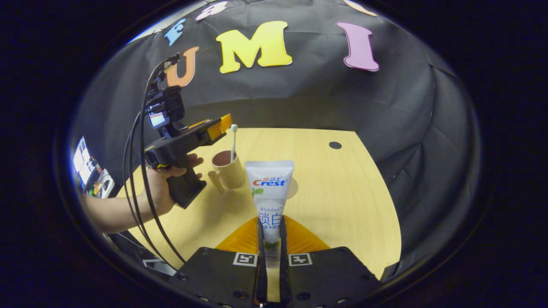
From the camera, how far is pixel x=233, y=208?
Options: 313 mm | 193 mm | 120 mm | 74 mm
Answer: 313 mm
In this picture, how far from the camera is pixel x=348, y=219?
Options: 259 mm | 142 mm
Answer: 259 mm
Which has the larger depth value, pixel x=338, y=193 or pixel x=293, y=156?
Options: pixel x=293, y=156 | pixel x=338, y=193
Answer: pixel x=293, y=156
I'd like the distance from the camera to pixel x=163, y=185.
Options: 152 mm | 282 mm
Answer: 152 mm
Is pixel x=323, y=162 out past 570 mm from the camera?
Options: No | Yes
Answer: No
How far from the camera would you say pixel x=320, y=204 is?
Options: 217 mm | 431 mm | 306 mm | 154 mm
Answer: 306 mm
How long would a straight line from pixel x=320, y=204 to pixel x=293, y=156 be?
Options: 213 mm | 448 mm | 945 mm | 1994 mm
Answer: 213 mm
